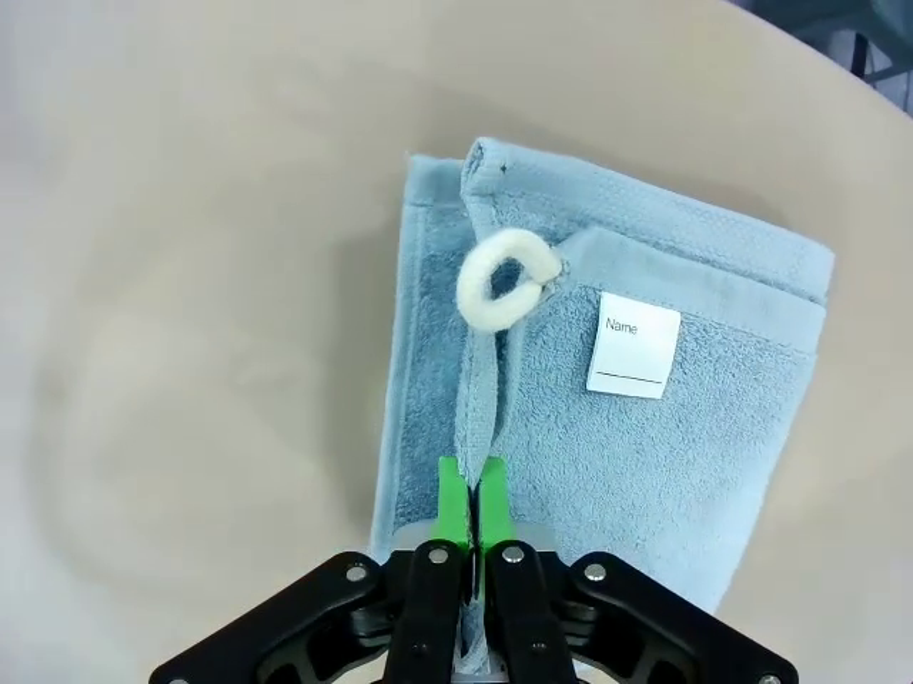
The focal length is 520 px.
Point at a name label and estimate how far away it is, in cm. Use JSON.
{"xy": [632, 345], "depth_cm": 15.9}
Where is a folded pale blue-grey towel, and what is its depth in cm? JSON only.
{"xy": [656, 470], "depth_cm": 17.4}
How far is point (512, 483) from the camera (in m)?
0.173
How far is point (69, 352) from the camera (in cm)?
17.7
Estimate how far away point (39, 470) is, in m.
0.194
